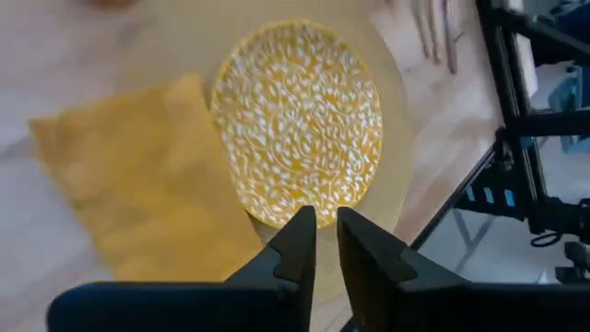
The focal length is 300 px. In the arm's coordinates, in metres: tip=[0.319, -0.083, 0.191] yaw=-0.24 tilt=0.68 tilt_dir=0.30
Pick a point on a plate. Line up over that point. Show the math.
Plate: at (296, 104)
Spot straight below the gripper: (188, 187)
Error right in the picture: about 0.111 m
Error up in the picture: about 0.083 m
Picture right, in the arm's axes = (cos(yaw), sin(yaw)) = (cos(-0.24), sin(-0.24)) = (0.971, -0.238)
Picture up, in the arm's axes = (-sin(yaw), cos(yaw)) = (0.238, 0.971)
Move = error right * picture right + error up * picture up = 0.111 * (0.971, -0.238) + 0.083 * (0.238, 0.971) = (0.128, 0.054) m
Target = tip + move = (0.319, -0.083) + (0.128, 0.054) = (0.447, -0.029) m
Length of the move = sqrt(0.128^2 + 0.054^2) = 0.139 m
Lined up to begin with (within 0.02 m)? 0.139 >= 0.02, so no
